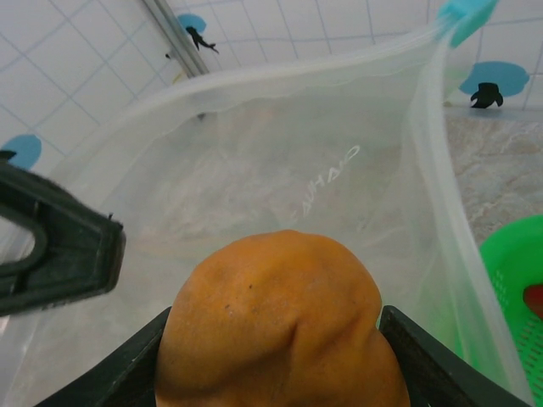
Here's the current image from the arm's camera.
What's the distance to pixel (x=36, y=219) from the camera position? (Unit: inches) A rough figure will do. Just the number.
3
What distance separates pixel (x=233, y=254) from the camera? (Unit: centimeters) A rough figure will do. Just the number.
9
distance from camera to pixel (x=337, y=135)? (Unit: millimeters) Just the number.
550
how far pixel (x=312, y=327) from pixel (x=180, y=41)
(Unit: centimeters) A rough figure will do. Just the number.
75
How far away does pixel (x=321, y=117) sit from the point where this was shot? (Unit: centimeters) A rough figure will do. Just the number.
59
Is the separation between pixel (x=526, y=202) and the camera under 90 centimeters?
yes
